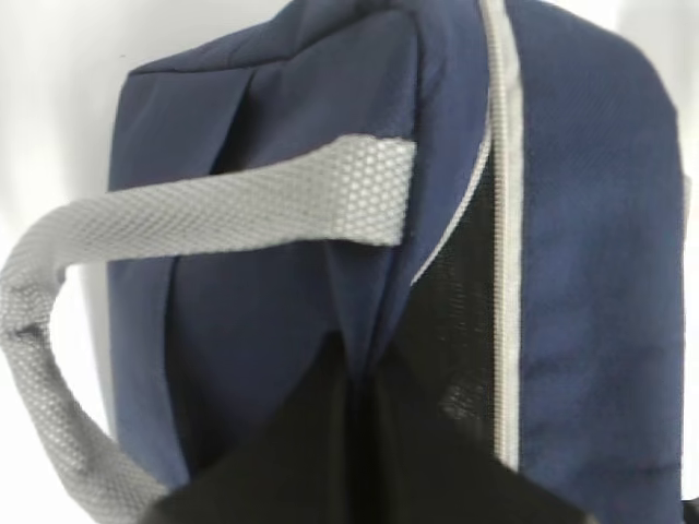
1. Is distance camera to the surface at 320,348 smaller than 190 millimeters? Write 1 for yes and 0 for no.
1
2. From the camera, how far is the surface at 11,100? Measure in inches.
10.8 inches
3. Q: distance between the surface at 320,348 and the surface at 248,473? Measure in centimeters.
4.3 centimeters
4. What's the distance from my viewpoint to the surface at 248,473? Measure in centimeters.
6.5 centimeters
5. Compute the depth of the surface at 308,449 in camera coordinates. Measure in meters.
0.072 meters
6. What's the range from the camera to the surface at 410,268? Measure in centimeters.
10.1 centimeters
